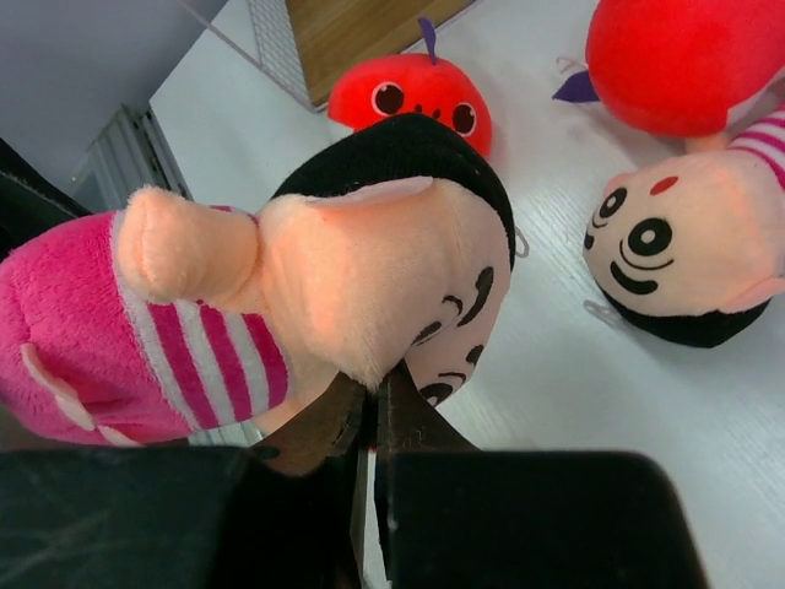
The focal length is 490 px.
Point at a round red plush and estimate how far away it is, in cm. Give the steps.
Position in the image: (437, 91)
Edges: (338, 82), (488, 112)
Size in pixels = sqrt((488 - 338)**2 + (112 - 82)**2) = 153 px
Real size ~ 11.3 cm
Depth = focal length * real size / size in pixels = 490 * 11.3 / 153 = 36.2 cm
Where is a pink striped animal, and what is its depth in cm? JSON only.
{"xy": [685, 238], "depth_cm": 23.3}
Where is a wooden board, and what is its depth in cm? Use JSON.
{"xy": [339, 33], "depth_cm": 49.0}
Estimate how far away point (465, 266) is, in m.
0.136
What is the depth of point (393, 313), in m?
0.121
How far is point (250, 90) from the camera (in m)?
0.562
